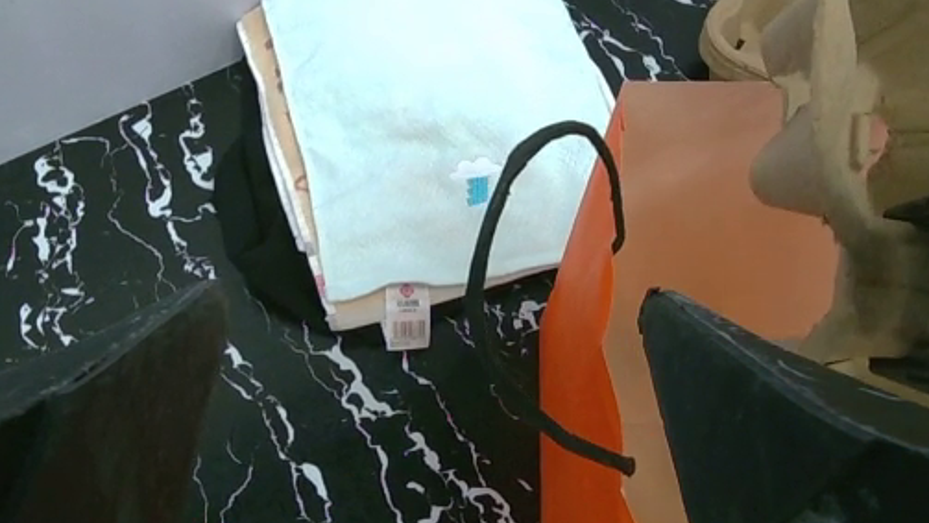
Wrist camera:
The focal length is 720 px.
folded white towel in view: yes
